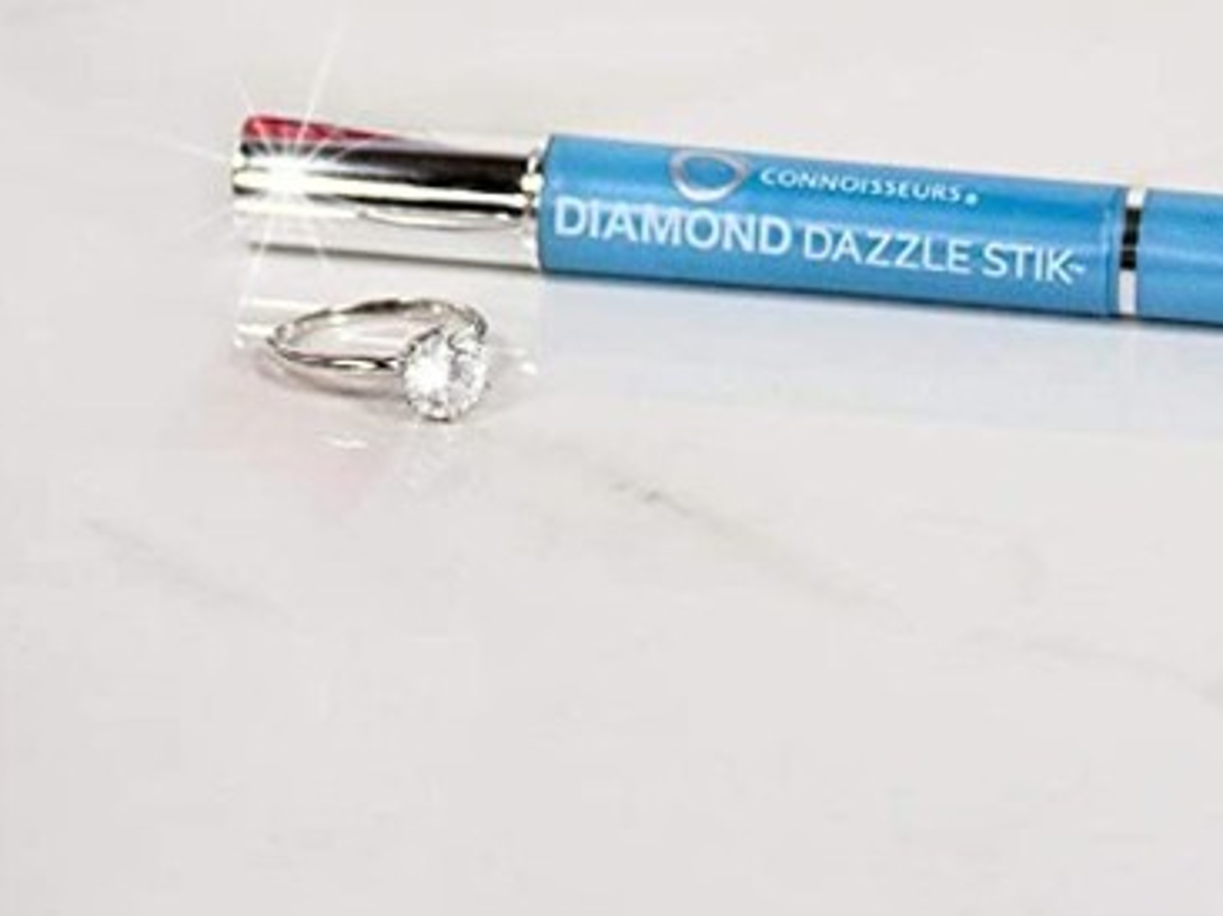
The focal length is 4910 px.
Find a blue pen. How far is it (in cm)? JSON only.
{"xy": [903, 235], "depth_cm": 48.0}
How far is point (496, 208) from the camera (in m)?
0.495
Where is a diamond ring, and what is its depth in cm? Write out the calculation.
Position in the image: (416, 362)
Edge pixels: (265, 332), (492, 366)
Size in pixels = sqrt((492 - 265)**2 + (366 - 332)**2) = 230 px
Actual size ~ 2.1 cm
Distance from the camera = focal length * actual size / size in pixels = 4910 * 2.1 / 230 = 44.8 cm
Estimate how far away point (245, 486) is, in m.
0.438
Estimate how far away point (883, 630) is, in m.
0.408
